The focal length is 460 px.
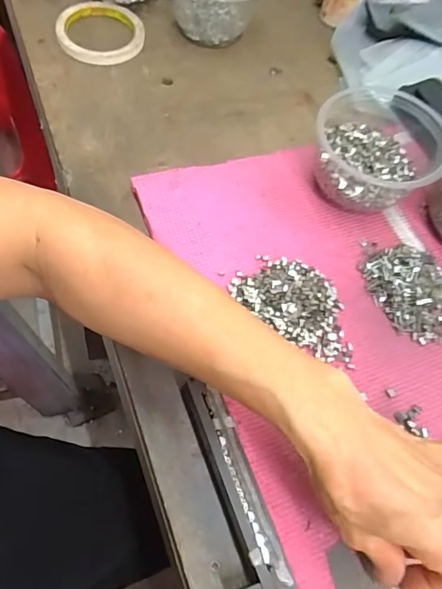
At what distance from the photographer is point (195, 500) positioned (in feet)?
1.031

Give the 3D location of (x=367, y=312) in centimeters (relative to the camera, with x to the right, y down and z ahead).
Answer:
(12.1, 1.8, 40.8)

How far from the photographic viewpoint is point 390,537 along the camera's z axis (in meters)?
0.242

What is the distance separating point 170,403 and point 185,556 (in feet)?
0.354

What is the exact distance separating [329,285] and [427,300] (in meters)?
0.080

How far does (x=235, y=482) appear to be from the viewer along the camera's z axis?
0.300 metres

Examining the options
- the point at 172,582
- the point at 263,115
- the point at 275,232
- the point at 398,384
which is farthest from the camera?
the point at 172,582

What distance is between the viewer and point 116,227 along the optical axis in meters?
0.281

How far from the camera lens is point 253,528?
0.285m

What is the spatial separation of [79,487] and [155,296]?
0.335m

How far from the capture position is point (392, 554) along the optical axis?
26.8 centimetres

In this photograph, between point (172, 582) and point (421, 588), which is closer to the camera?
point (421, 588)

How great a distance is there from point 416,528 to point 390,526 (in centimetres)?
1.2

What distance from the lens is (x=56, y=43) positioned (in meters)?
0.516

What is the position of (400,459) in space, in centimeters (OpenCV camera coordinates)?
(9.5, 9.0, 25.2)

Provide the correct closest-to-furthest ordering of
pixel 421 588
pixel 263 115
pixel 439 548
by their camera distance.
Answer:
pixel 439 548 < pixel 421 588 < pixel 263 115

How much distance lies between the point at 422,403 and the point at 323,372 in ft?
0.524

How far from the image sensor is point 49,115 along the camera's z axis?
456mm

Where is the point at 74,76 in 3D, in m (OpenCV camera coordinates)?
(-0.160, -0.234, 0.498)

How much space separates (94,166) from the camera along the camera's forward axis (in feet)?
1.472

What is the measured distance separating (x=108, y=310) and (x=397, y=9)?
1.847 feet

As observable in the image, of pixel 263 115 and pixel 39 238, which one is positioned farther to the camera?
pixel 263 115
